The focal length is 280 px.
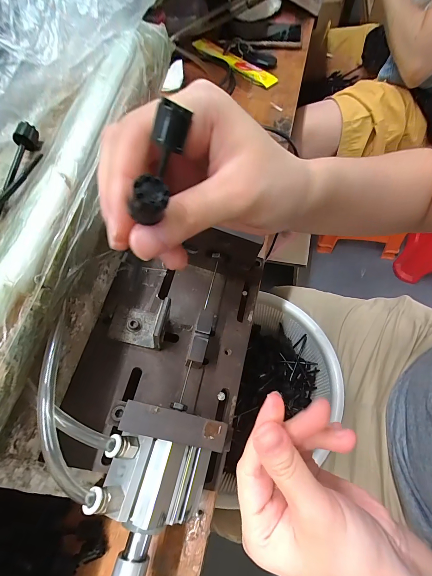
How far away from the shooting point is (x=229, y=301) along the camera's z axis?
12.10 inches

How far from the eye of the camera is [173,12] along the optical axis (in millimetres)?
612

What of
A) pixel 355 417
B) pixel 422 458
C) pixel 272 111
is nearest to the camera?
pixel 422 458

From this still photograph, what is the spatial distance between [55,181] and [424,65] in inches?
31.26

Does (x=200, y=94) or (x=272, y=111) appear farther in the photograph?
(x=272, y=111)

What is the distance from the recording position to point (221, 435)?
179 mm

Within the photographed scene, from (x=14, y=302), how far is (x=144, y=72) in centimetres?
25.4

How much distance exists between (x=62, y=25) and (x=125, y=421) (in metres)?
0.284

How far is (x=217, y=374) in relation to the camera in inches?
10.51

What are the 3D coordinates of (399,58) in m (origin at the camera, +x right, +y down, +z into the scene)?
(0.374, -0.447, 0.595)

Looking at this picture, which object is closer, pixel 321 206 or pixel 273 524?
pixel 273 524

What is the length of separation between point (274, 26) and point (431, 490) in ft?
3.048

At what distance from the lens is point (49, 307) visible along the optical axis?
194 mm

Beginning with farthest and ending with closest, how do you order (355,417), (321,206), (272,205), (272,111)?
(272,111)
(355,417)
(321,206)
(272,205)

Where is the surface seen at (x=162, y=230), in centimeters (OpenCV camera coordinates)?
(-2.2, -2.3, 13.2)

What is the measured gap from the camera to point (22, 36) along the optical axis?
243 mm

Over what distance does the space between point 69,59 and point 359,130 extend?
0.611 metres

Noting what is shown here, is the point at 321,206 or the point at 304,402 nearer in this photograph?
the point at 321,206

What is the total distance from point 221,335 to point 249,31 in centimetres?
80.2

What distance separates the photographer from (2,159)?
0.883 feet

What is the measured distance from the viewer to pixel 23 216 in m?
0.209

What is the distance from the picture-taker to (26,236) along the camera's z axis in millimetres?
197

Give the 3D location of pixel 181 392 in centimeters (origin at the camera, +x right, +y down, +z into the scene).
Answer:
(-3.0, 10.2, 25.3)
